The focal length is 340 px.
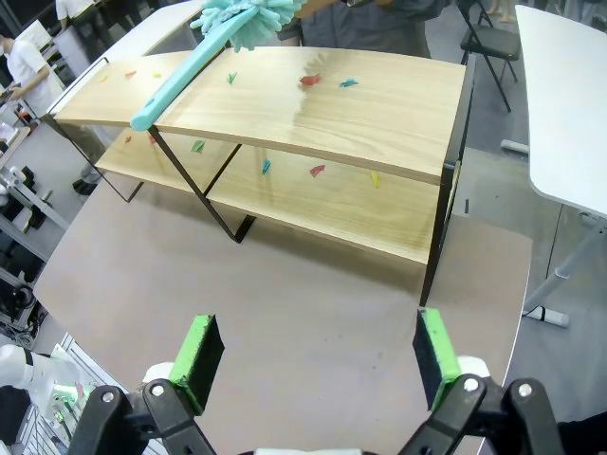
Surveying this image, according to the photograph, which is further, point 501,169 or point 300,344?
point 501,169

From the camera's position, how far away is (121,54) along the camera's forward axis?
1630 mm

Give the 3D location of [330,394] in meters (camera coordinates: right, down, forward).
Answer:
(0.045, 0.265, 0.523)

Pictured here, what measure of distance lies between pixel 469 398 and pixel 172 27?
2.13 m

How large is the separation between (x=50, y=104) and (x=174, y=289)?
6.548ft

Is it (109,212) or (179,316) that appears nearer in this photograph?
(179,316)

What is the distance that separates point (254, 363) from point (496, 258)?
48.1 centimetres

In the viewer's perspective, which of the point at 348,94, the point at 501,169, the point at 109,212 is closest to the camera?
the point at 348,94

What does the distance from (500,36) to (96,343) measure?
2.37 metres

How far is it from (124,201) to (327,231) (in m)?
0.68

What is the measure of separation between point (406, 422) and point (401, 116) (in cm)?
44.6

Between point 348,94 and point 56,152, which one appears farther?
point 56,152

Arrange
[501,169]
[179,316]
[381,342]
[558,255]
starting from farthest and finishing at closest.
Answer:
[501,169]
[558,255]
[179,316]
[381,342]

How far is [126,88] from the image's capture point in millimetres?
543

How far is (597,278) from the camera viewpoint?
114.8 cm

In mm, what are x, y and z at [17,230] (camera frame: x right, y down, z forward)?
(-1804, -23, 1626)

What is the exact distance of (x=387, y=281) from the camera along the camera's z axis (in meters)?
0.60

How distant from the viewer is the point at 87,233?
866 millimetres

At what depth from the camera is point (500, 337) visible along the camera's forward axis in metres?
0.49

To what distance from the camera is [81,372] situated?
796 millimetres

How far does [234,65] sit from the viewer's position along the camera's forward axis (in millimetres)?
465

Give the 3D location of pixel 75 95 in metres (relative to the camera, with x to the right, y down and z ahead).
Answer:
(-0.540, -0.330, 0.638)

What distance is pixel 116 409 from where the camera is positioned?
0.08m
